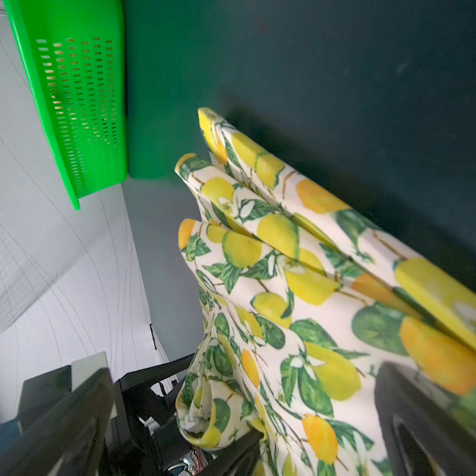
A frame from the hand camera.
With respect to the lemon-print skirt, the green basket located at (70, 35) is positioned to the left in the frame.
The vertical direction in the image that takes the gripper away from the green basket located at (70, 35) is down.
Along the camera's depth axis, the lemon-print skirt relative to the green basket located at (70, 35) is closer.
